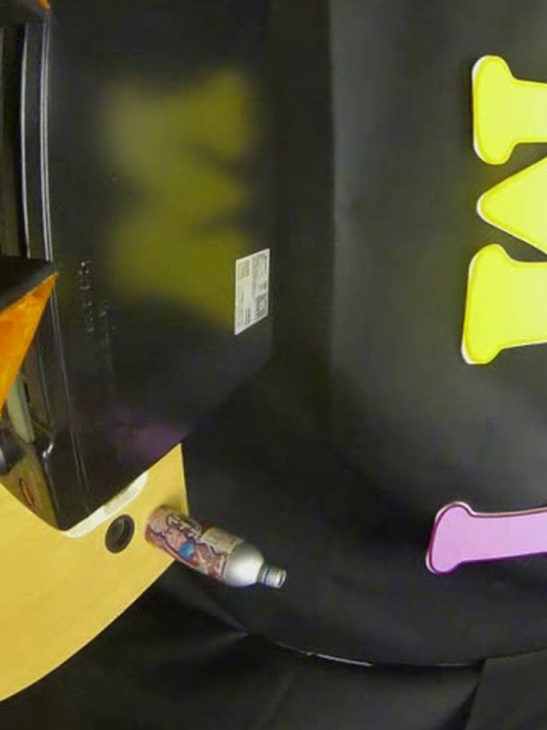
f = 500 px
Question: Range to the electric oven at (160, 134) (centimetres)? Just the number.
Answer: 17.6

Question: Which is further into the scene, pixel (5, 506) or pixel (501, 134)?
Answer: pixel (501, 134)

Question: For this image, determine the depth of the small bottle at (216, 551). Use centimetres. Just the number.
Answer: 51.5

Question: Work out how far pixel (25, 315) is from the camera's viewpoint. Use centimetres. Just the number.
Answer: 12.3

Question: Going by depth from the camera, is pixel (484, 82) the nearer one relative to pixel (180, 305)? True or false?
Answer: False.

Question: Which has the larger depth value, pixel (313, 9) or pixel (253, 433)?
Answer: pixel (253, 433)

